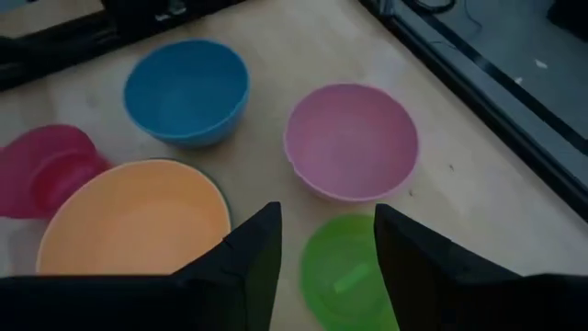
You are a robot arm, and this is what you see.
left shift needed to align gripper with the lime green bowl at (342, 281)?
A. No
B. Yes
A
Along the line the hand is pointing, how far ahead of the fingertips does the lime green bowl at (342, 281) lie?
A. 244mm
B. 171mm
B
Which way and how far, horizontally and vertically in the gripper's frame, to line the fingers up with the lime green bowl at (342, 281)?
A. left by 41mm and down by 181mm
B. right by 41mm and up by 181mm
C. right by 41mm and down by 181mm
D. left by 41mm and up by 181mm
C
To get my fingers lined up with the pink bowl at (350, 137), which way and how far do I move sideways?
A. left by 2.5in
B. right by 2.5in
B
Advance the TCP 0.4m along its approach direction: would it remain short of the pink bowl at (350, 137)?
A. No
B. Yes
A
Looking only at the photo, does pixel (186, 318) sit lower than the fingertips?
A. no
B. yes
B
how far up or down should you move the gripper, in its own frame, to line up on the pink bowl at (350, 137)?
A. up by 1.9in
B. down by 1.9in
B
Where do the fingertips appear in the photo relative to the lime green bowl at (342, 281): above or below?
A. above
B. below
A
